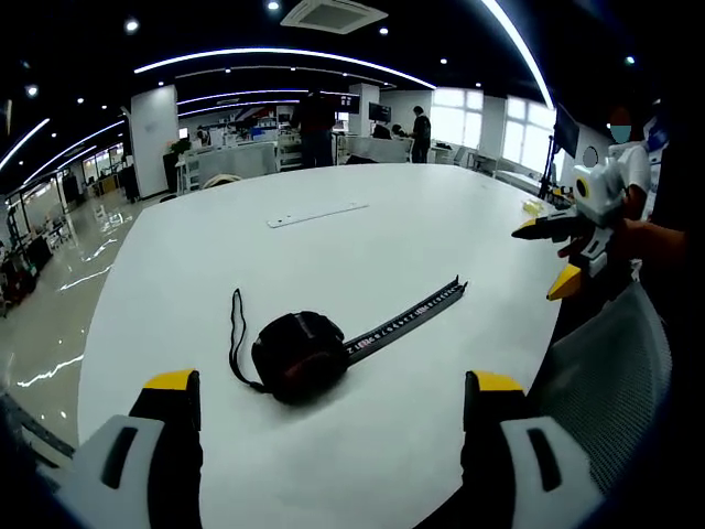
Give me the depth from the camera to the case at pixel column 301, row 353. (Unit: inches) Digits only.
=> 6.8
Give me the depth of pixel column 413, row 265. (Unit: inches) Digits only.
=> 16.2
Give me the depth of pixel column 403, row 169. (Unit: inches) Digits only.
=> 48.9
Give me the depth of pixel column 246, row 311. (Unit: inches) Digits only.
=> 11.9
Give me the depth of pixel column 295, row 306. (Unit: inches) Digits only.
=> 12.5
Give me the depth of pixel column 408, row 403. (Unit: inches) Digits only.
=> 7.9
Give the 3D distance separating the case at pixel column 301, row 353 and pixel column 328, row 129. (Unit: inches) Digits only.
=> 114.6
